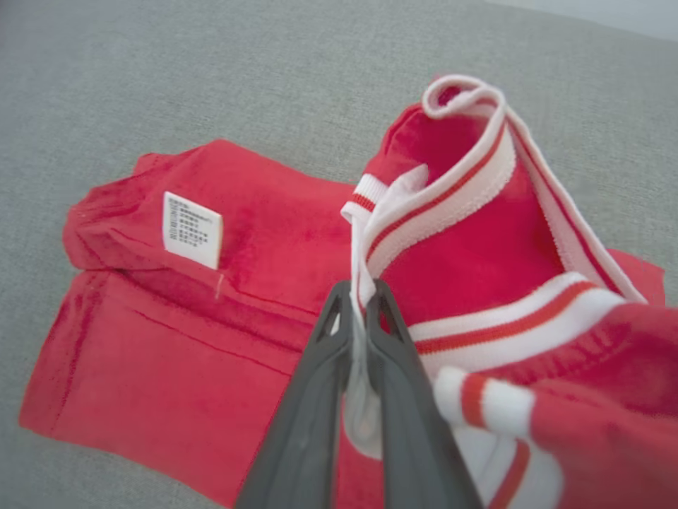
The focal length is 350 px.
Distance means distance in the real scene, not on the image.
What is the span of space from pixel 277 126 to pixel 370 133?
2.36 inches

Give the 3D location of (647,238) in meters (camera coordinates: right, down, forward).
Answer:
(0.170, -0.010, 0.172)

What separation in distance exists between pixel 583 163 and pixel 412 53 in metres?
0.143

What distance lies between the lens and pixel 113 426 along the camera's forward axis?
0.538 ft

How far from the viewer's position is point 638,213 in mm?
180

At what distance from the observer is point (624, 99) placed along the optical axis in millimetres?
221

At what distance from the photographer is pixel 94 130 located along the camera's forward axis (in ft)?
0.810

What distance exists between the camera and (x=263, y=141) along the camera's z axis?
0.227m

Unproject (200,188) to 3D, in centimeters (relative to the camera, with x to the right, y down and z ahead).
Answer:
(-6.8, -3.3, 18.0)

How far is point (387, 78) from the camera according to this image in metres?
0.244

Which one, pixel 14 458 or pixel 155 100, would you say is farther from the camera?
pixel 155 100

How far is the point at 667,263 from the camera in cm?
16.5

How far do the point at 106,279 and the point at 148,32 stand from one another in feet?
0.720

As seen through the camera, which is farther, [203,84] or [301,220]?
[203,84]

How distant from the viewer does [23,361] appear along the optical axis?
195 millimetres

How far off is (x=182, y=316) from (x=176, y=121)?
0.453 ft

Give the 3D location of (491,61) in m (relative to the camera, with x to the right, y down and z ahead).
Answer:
(0.110, -0.139, 0.246)

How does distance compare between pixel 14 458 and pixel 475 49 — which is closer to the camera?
pixel 14 458

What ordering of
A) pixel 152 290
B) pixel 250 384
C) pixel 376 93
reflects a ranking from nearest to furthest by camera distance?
pixel 250 384 < pixel 152 290 < pixel 376 93

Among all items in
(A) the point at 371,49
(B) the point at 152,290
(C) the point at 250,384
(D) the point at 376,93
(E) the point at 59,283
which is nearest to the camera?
(C) the point at 250,384

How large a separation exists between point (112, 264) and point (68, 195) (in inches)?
3.12

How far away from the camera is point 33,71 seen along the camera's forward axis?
0.939ft

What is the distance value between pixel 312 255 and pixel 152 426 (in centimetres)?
10.9
